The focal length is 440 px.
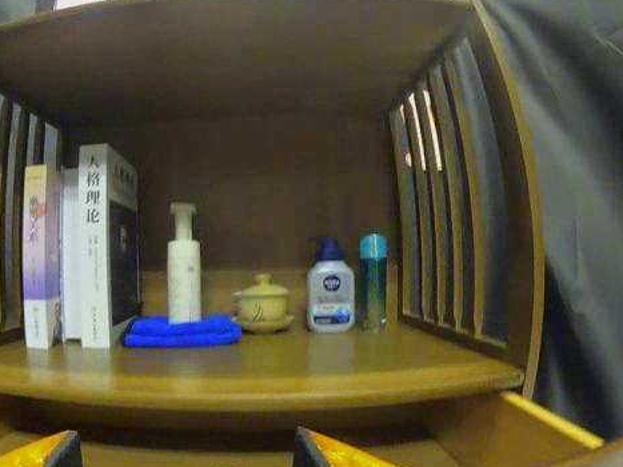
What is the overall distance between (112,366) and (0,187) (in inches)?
11.04

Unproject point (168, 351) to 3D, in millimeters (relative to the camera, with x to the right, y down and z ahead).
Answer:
(-148, 144, 430)

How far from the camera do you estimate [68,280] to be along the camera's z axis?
0.44 meters

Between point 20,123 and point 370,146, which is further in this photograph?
point 370,146

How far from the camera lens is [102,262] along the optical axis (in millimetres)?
435

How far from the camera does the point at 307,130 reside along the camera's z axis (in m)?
0.67

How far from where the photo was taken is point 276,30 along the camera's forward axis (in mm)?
398

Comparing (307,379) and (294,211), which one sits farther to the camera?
(294,211)

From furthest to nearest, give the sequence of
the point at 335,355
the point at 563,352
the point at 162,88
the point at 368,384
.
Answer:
the point at 563,352
the point at 162,88
the point at 335,355
the point at 368,384

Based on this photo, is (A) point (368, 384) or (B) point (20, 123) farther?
(B) point (20, 123)

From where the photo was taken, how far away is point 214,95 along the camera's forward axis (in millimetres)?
561

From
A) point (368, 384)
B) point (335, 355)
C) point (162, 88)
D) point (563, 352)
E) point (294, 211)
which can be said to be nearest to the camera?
point (368, 384)

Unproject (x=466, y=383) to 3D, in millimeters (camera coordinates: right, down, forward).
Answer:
(128, 128, 310)

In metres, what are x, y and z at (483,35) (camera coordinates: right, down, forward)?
(0.174, -0.210, 0.349)

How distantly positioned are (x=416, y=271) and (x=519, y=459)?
38.0 cm

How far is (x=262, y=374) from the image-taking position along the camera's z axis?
35.2cm

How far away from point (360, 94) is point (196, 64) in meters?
0.24

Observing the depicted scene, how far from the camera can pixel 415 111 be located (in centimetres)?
57.9

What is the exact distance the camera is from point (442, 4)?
1.157 feet

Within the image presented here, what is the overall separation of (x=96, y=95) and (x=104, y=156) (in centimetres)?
12.7

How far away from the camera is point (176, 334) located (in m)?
0.46

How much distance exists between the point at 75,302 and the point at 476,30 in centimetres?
54.8

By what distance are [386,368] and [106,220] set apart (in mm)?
340
